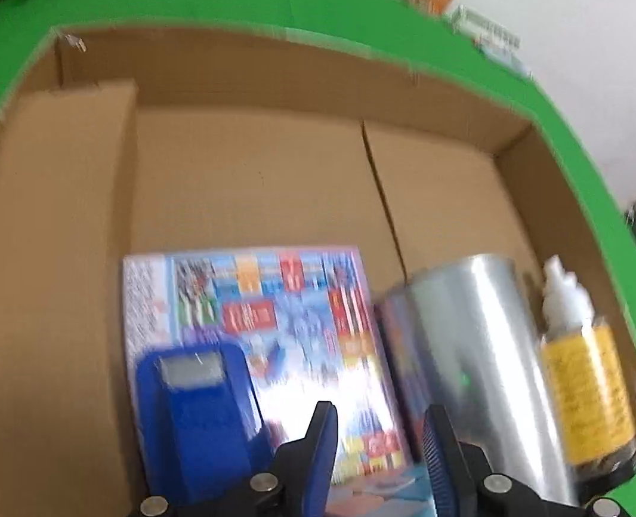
**Question:** Straight-line distance, the surface at (629, 394) to the white-capped bottle seen at (567, 291)?
[A] 22.5 cm [B] 2.7 cm [C] 5.5 cm [D] 11.1 cm
**Answer:** [D]

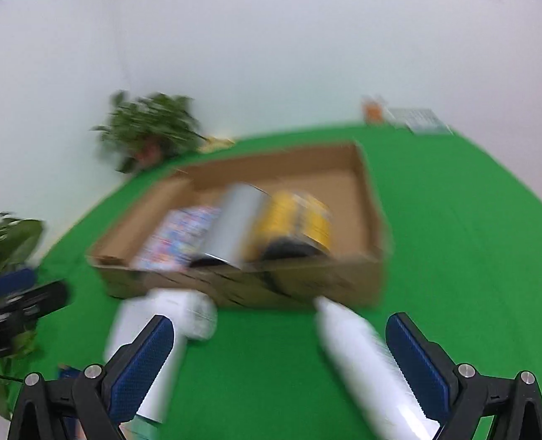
**Question:** Straight-line distance, the surface at (309, 355) to the white bottle seen at (370, 364)?
[A] 13.5 cm [B] 7.8 cm
**Answer:** [B]

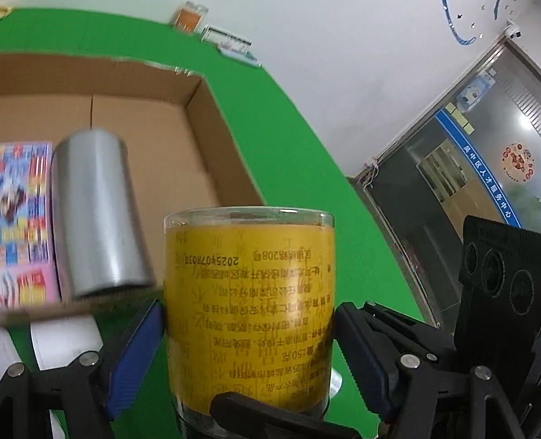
**Question:** Straight-line distance, the yellow-labelled jar seen at (248, 312) to the open cardboard box seen at (202, 106)?
[A] 80.7 cm [B] 57.1 cm [C] 40.5 cm
**Answer:** [C]

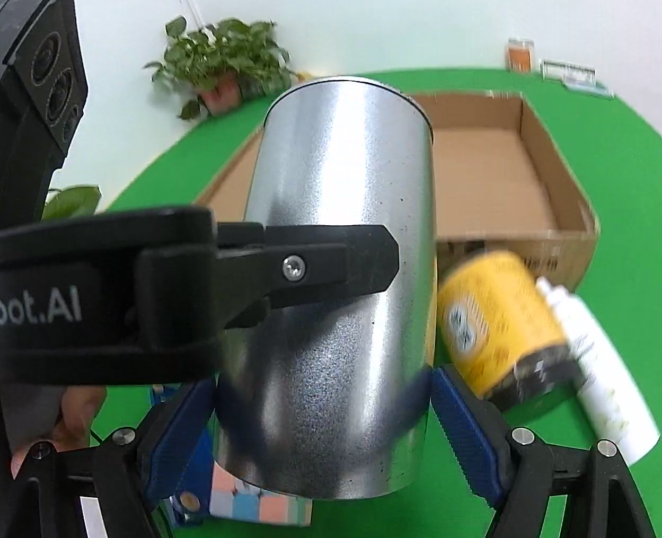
**Question:** Straight-line distance, the yellow-labelled jar seen at (497, 330) to the surface at (568, 416)?
[A] 11.6 cm [B] 5.5 cm
**Answer:** [A]

